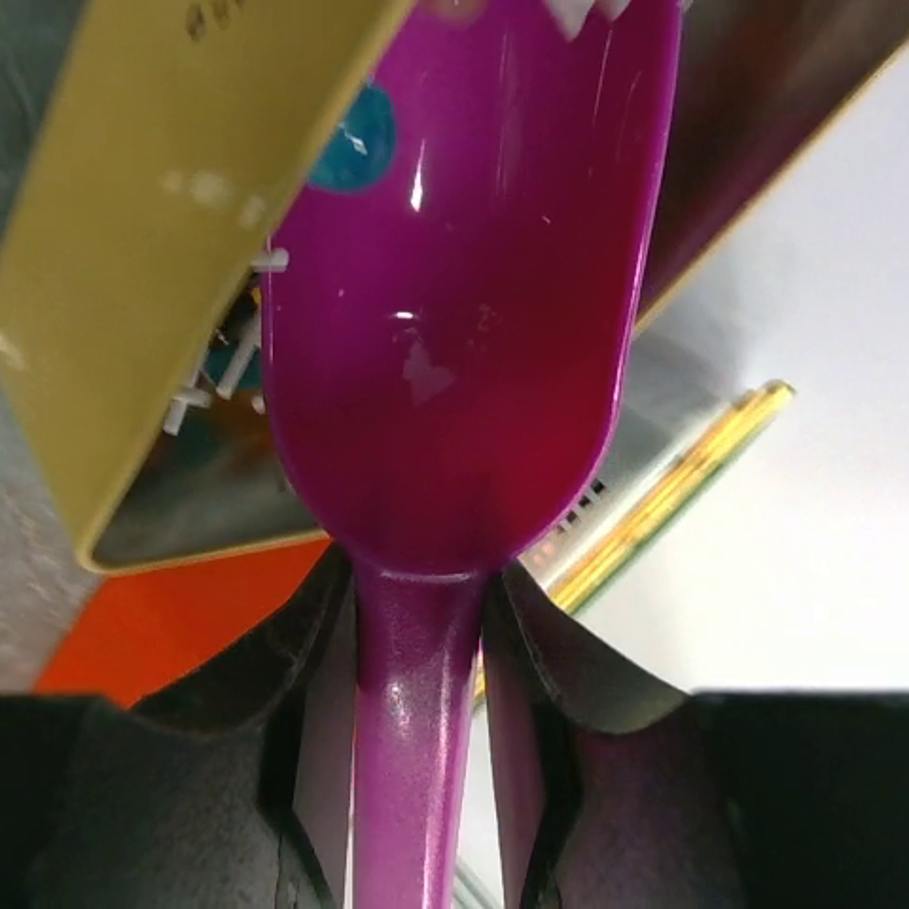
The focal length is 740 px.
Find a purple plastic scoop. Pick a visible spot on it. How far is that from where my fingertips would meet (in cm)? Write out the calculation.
Where the fingertips would meet: at (422, 559), depth: about 14.9 cm
Purple plastic scoop: at (449, 307), depth: about 12.3 cm
Forward = object depth - fingertip depth = 12.3 - 14.9 = -2.6 cm
Right of the fingertips: about 0.5 cm
Down from the fingertips: about -4.5 cm
Total distance = sqrt(forward^2 + right^2 + down^2) = sqrt((-2.6)^2 + 0.5^2 + (-4.5)^2) = 5.2 cm
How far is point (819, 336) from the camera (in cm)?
50.5
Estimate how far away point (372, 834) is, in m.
0.134
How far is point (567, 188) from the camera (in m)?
0.114
